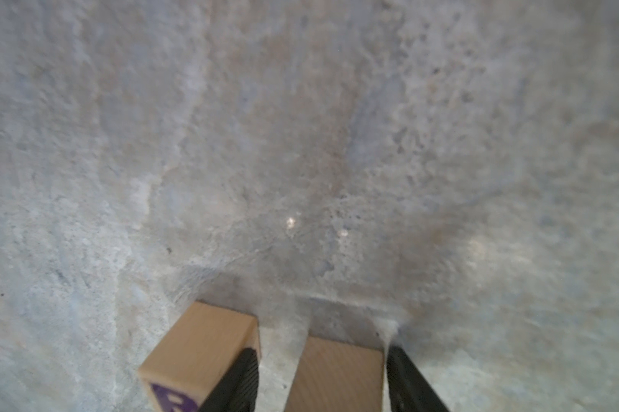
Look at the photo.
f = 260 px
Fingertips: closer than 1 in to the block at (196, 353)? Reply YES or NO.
NO.
